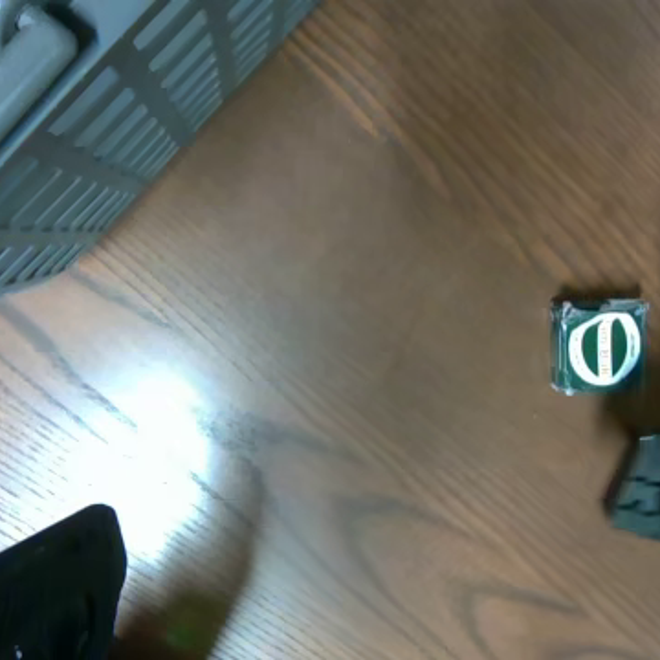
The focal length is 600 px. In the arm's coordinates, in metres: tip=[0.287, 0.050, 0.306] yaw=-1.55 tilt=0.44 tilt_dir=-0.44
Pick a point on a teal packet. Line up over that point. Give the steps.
Teal packet: pixel (598, 329)
Where the gripper would land: (307, 350)
Error right in the picture ≈ 0.197 m
Error up in the picture ≈ 0.017 m
Picture right, in the arm's axes = (cos(yaw), sin(yaw)) = (cos(-1.55), sin(-1.55)) = (0.021, -1.000)
Picture up, in the arm's axes = (-sin(yaw), cos(yaw)) = (1.000, 0.021)
Move = error right × picture right + error up × picture up = 0.197 × (0.021, -1.000) + 0.017 × (1.000, 0.021) = (0.021, -0.197) m
Target = tip + move = (0.287, 0.050) + (0.021, -0.197) = (0.308, -0.147) m
Length of the move = √(0.021² + (-0.197)²) = 0.198 m
Lined up before moving (within 0.02 m)? 0.198 ≥ 0.02, so no
